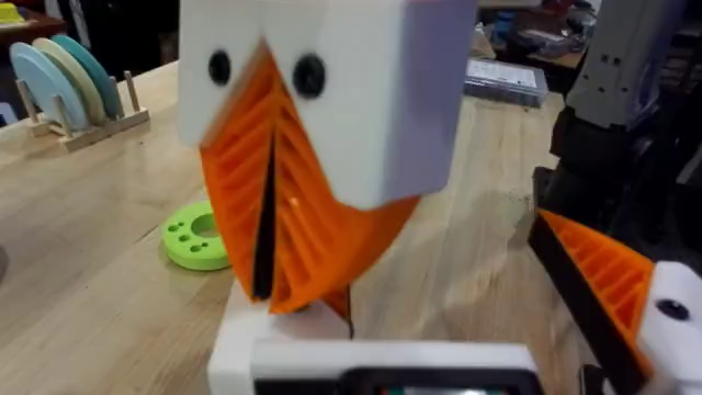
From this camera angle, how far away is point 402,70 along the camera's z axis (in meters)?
0.094

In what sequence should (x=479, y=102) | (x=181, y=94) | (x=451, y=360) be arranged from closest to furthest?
1. (x=451, y=360)
2. (x=181, y=94)
3. (x=479, y=102)

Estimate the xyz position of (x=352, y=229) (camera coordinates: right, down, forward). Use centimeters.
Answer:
(0.1, 0.8, 11.7)

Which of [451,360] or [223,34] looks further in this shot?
[223,34]

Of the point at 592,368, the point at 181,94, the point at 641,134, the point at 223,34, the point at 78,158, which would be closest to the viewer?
the point at 223,34

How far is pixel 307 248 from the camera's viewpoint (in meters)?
0.133

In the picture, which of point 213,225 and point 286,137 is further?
point 213,225

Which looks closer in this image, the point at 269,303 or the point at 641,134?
the point at 269,303

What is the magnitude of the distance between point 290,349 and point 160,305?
0.971 ft

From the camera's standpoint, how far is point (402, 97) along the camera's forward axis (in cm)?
9.6

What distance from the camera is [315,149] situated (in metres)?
0.111

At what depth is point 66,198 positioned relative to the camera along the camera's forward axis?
0.438 m

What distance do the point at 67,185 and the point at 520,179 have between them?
1.876ft

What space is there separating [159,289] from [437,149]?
0.316 m

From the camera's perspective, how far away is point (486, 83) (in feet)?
2.618

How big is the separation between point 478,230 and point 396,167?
0.382 meters

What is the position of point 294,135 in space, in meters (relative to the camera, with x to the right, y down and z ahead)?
(-0.017, -0.021, 0.126)

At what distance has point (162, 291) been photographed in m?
0.349

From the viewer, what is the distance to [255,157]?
0.466 ft

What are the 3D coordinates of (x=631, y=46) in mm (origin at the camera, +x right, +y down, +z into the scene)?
(240, -131, 338)

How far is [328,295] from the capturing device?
0.411ft

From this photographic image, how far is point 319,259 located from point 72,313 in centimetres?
29.7

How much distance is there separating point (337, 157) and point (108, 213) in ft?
1.333
